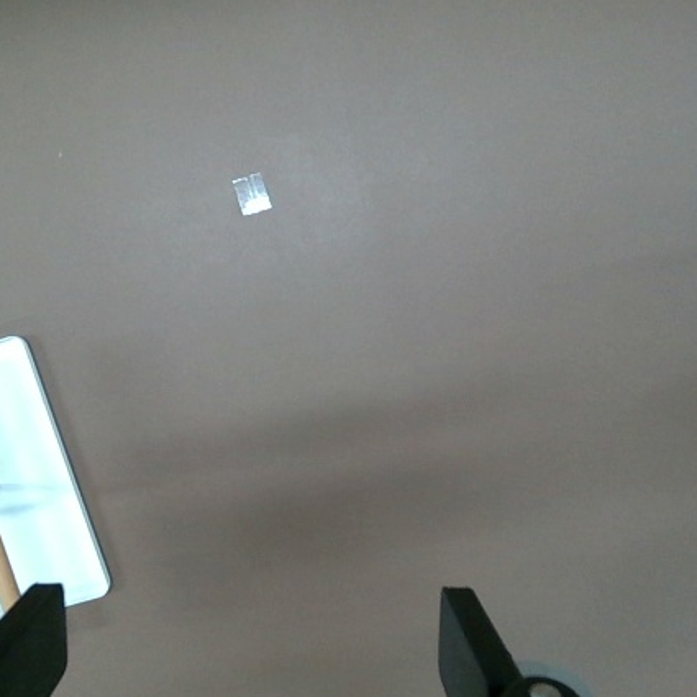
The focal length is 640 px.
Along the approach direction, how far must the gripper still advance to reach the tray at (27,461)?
Depth-wise, along the approach, the tray at (27,461) lies in front of the fingers by 36.9 centimeters.
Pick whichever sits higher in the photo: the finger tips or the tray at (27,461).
The tray at (27,461) is higher in the photo.
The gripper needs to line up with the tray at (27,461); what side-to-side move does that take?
To be in line with the tray at (27,461), the fingertips should slide 21.8 centimeters to the left.
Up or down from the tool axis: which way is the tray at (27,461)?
In the gripper's own frame, pointing straight at the tray at (27,461) requires the gripper to move down.
